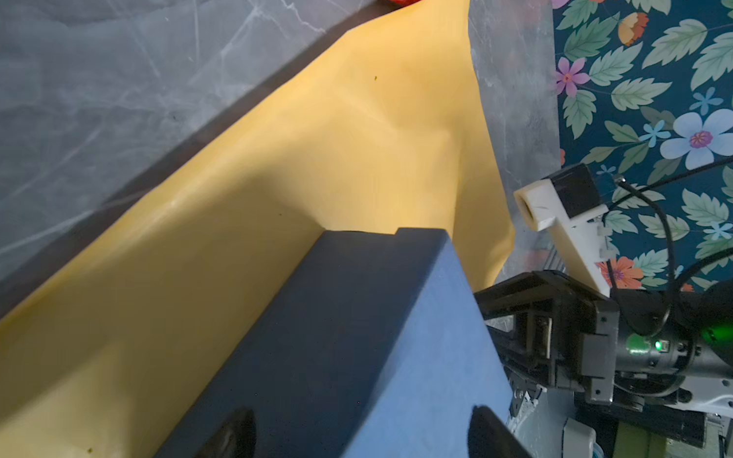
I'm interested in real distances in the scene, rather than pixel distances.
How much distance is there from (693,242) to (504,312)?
22.04 inches

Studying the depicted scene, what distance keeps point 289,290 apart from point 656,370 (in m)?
0.24

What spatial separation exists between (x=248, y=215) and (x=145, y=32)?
0.229ft

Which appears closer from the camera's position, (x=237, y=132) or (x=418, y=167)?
(x=237, y=132)

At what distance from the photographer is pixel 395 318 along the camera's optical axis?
0.11 meters

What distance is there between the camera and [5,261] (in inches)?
3.65

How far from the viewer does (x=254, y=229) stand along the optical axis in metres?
0.15

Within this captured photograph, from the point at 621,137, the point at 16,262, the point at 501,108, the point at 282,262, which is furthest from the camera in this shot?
the point at 621,137

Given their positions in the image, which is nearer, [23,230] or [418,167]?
[23,230]

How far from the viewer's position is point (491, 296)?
0.853 feet

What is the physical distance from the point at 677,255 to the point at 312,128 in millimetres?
711

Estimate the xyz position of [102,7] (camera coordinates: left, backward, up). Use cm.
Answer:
(8.5, -10.8, 6.7)

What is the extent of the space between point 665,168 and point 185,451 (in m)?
0.71

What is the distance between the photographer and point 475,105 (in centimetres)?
29.9

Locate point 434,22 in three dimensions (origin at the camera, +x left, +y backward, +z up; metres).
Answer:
(-0.050, -0.244, 0.142)

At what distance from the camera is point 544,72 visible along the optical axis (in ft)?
1.50

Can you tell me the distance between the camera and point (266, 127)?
149mm

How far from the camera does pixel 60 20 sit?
10.1 cm

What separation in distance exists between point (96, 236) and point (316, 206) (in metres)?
0.09

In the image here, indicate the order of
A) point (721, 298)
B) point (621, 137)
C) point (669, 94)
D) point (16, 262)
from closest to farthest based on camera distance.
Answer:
point (16, 262), point (721, 298), point (669, 94), point (621, 137)

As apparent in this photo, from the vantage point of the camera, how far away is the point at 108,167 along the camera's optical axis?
4.30 inches

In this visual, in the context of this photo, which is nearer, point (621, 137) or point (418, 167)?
point (418, 167)

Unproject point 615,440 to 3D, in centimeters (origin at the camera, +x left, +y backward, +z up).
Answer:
(-51.7, -66.3, -41.2)
